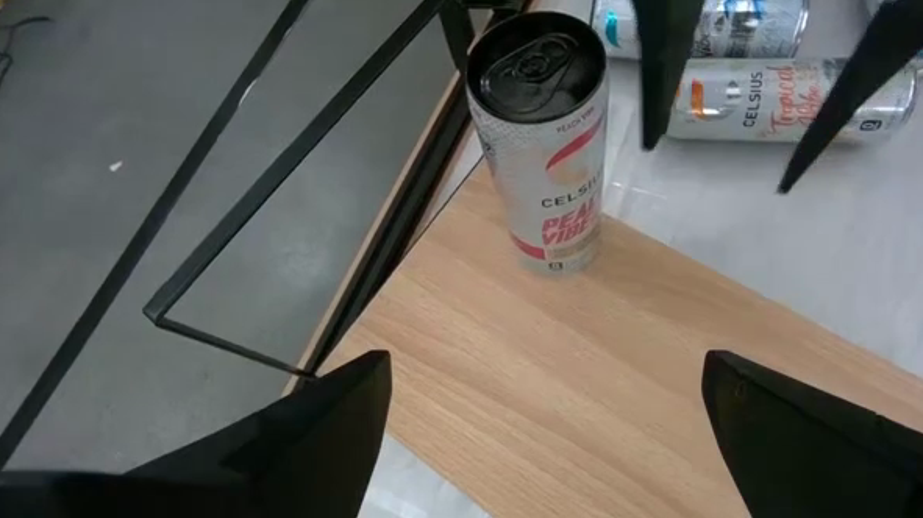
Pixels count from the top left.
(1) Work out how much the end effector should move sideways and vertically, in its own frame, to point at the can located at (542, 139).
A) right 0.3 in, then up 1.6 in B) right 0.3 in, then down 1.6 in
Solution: A) right 0.3 in, then up 1.6 in
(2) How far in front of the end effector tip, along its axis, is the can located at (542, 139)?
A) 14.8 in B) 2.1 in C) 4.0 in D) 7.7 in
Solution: C) 4.0 in
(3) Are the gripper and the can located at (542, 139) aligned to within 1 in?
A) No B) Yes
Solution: A) No
